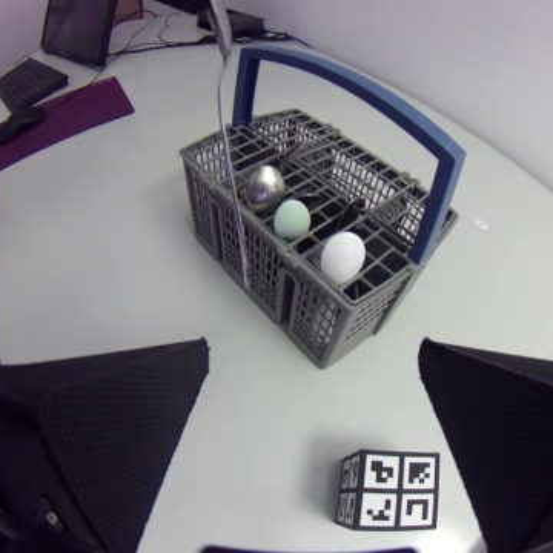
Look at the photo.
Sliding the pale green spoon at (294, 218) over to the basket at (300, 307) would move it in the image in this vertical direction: down.
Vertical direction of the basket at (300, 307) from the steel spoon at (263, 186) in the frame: down
